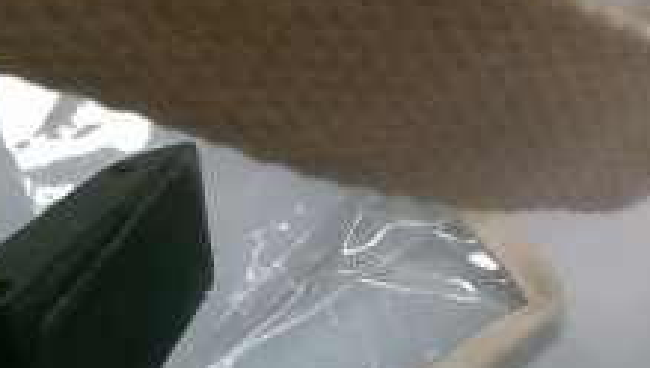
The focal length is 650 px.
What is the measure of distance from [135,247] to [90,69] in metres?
0.034

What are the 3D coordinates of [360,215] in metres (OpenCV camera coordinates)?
(0.011, 0.009, 0.192)

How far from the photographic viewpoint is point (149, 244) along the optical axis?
0.263ft

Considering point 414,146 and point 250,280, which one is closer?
point 414,146

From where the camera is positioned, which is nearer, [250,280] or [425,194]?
[425,194]

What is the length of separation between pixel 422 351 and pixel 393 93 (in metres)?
0.129

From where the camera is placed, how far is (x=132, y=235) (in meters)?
0.076

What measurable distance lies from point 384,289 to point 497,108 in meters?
0.135

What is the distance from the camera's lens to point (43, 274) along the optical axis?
66 millimetres

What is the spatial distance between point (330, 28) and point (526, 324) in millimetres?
140

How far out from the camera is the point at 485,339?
161 millimetres

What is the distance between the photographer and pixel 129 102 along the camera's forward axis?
49 mm

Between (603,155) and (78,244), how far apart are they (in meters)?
0.053

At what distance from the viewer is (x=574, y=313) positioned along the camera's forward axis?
6.99 inches

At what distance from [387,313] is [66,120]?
12.8cm

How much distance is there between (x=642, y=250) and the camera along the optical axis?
7.65 inches

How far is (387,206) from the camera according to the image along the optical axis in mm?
193

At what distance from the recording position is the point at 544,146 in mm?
54

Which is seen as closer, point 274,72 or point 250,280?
point 274,72

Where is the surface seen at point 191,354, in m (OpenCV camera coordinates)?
(-0.031, 0.041, 0.168)

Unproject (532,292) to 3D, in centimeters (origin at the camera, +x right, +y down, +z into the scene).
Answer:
(5.6, 3.0, 17.1)
